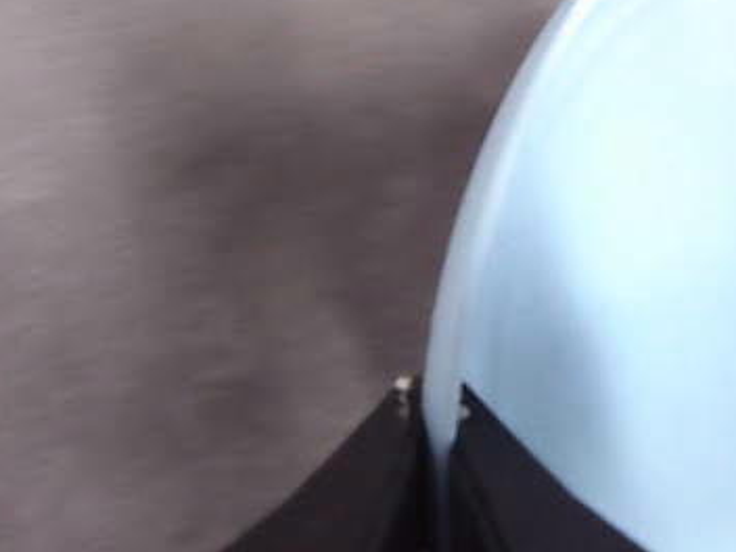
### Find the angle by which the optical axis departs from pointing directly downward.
18°

